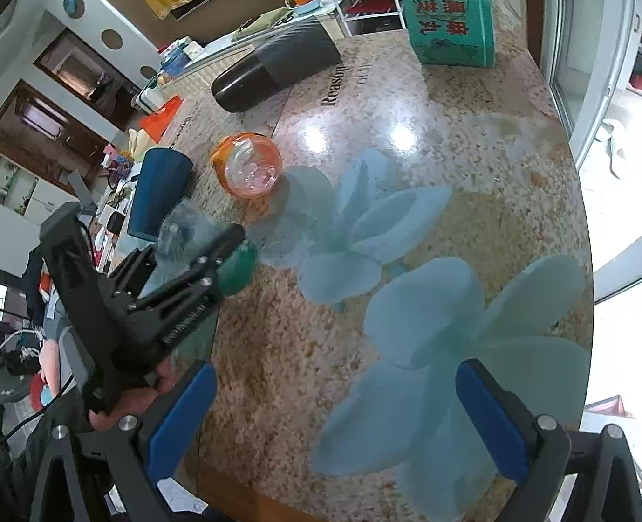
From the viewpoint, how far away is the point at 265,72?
0.31 meters

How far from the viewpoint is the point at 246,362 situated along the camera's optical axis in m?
0.24

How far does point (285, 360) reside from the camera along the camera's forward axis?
225mm

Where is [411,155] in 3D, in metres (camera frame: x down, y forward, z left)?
(-0.097, 0.239, -0.080)

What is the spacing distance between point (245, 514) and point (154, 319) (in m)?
0.21

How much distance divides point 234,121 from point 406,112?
0.26 meters

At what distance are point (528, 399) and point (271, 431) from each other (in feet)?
0.67

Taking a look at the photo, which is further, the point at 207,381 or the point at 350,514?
the point at 350,514

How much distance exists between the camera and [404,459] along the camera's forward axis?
16.2 centimetres

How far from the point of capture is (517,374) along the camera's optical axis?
151mm

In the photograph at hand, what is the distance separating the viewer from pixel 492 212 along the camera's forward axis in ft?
0.63

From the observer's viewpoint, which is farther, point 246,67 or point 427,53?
point 246,67

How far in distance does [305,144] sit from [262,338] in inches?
8.12

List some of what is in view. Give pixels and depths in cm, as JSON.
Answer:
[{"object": "orange cup", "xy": [246, 170], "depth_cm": 25.5}]

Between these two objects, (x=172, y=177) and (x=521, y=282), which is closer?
(x=521, y=282)

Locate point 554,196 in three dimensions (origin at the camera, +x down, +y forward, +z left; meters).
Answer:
(-0.057, 0.174, -0.191)

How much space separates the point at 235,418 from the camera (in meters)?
0.23

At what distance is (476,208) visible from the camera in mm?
200
